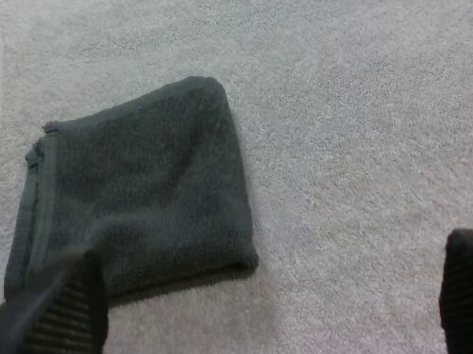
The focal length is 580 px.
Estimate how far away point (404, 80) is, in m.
0.43
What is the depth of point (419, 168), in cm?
38.1
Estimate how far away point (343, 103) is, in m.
0.43
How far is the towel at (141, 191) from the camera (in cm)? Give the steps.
True size: about 14.7 cm
Edge pixels: (18, 216), (243, 171)
Size in pixels = sqrt((243 - 18)^2 + (216 - 171)^2) = 229 px
Distance from the camera = focal length * true size / size in pixels = 580 * 14.7 / 229 = 37.2 cm
